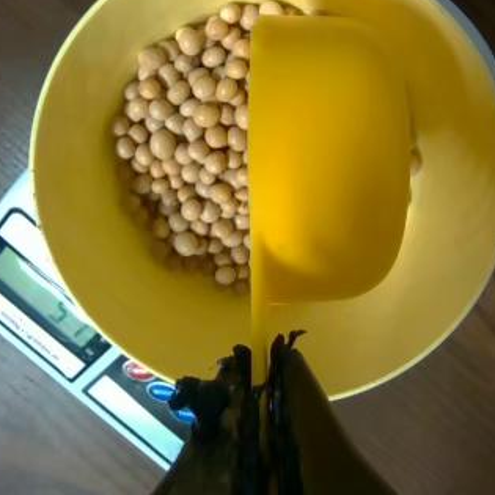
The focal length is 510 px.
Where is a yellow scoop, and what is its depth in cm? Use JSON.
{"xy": [332, 142], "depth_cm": 9.1}
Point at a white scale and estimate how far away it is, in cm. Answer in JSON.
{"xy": [7, 285], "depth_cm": 21.5}
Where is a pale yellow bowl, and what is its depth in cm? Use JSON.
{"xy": [170, 319], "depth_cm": 15.5}
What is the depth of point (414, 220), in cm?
15.9
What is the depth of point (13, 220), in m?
0.202
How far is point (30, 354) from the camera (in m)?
0.227
